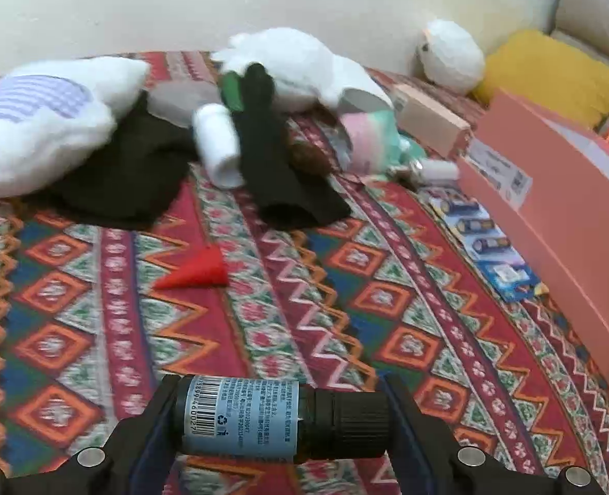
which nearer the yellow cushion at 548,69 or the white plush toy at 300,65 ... The white plush toy.
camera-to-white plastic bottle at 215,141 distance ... 29.8 centimetres.
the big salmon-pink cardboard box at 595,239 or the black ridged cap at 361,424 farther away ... The big salmon-pink cardboard box.
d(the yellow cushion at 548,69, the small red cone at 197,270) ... 100.4 centimetres.
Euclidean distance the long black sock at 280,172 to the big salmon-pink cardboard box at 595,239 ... 28.8 centimetres.
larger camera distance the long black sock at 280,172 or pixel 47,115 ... The long black sock at 280,172.
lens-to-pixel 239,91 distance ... 33.7 centimetres.
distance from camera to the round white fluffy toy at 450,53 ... 76.9 centimetres.
